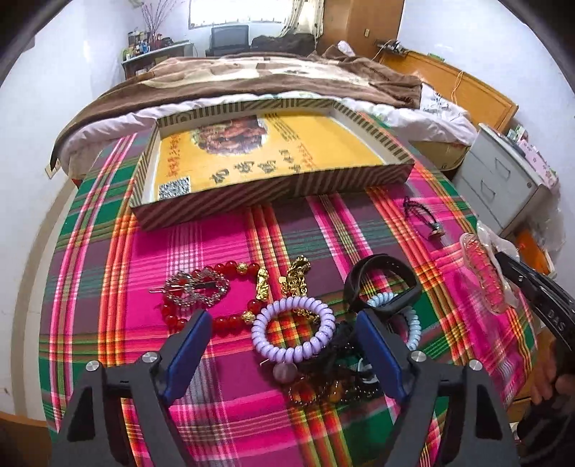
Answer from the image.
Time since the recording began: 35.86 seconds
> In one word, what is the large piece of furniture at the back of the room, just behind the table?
Bed
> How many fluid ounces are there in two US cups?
16 fluid ounces
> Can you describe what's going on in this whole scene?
A black gripper reaches over a table covered with a bright plaid cloth, where hair ties, beads and other small accessories lie in a loose pile. A shallow box with a yellow inside and striped sides sits behind them. Further back there is a bed with a brown and white cover, and a hand is partly visible at the right edge.
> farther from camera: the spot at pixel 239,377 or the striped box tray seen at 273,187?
The striped box tray seen at 273,187
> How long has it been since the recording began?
It has been 35.86 seconds since the recording began.
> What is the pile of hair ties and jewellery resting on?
The pile is resting on a colourful plaid cloth.
